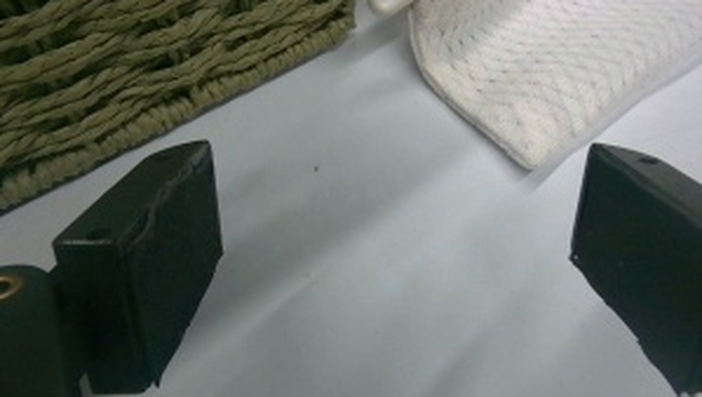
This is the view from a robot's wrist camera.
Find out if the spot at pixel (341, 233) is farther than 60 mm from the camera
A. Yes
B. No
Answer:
A
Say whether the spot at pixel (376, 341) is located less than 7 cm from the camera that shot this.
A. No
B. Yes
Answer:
A
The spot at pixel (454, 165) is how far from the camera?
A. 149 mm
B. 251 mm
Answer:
A
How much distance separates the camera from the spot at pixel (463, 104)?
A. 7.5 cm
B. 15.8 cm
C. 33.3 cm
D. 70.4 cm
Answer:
B
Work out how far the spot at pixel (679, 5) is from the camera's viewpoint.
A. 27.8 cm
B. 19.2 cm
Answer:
B
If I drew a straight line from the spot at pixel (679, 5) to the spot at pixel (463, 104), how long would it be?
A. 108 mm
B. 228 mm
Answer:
A
